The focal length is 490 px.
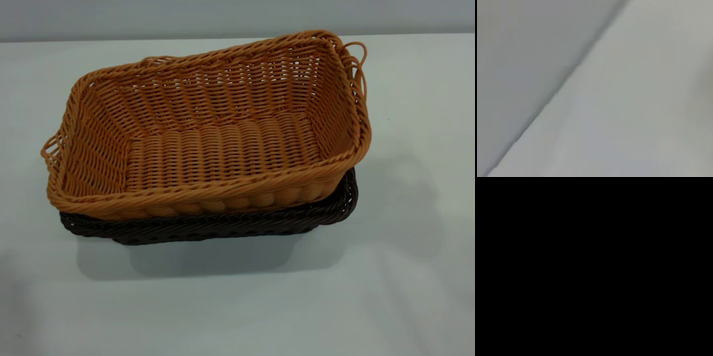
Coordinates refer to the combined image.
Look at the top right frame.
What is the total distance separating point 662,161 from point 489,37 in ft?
1.063

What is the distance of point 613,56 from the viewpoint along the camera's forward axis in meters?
0.817

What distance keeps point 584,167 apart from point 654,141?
0.124 m

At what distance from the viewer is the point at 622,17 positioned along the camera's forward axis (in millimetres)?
832

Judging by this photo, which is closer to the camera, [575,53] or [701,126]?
[701,126]

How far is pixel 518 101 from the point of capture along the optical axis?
867 mm

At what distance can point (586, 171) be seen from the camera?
2.532 ft

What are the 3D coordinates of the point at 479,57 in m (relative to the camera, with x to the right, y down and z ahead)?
(-0.178, -0.048, 0.773)

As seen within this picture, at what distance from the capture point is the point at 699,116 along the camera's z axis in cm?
71.3

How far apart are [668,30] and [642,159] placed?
8.40 inches

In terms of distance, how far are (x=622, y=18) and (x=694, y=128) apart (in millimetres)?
236

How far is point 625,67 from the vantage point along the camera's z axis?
0.799 metres

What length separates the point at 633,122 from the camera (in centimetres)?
76.0

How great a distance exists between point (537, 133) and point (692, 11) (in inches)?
12.95

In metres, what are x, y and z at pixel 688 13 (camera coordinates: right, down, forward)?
(0.148, -0.120, 0.774)

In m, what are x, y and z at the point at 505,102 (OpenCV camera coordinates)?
(-0.155, 0.025, 0.855)

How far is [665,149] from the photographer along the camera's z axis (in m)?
0.721

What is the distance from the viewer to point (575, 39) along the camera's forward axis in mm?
860

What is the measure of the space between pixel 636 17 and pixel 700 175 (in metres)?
0.290
